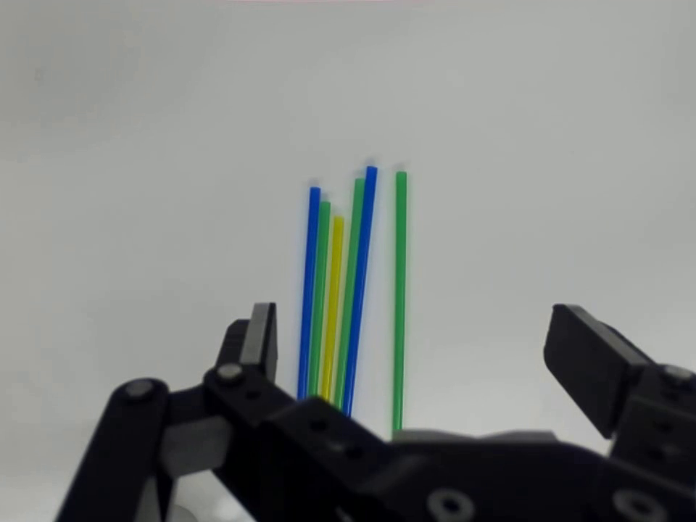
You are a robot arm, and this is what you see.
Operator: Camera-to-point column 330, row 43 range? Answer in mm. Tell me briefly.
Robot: Maybe 349 millimeters.
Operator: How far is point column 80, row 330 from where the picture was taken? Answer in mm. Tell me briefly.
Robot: About 409 millimeters.
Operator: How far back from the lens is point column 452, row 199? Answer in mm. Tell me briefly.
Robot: Looks like 386 millimeters.
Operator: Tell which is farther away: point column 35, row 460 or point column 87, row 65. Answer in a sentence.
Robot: I'd go with point column 35, row 460.
